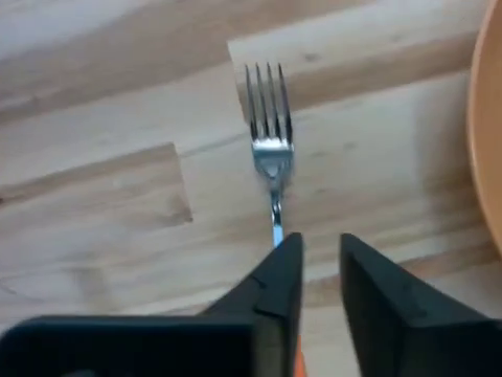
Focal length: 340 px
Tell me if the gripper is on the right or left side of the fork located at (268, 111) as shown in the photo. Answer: right
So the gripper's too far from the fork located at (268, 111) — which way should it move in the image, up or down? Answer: up
